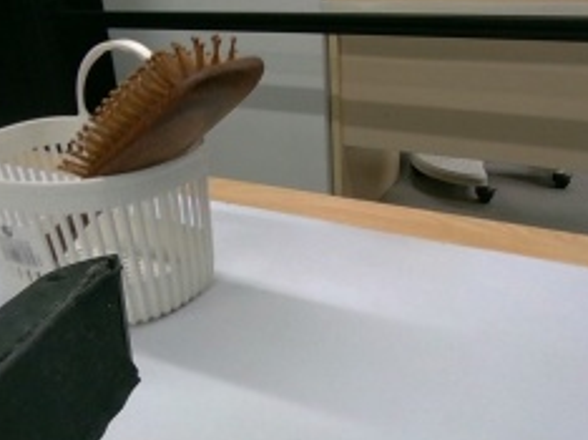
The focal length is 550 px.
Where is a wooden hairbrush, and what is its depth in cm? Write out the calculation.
Location: (159, 111)
Endpoints: (126, 79), (192, 144)
Span in pixels = √((192 − 126)² + (144 − 79)²) = 93 px
Actual span ≈ 4.7 cm
Distance from the camera = focal length × actual span ÷ span in pixels = 550 × 4.7 ÷ 93 = 27.8 cm
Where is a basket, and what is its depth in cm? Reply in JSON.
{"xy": [59, 220], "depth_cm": 29.6}
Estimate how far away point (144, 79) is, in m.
0.27
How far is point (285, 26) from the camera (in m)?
1.16
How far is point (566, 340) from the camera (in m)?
0.31
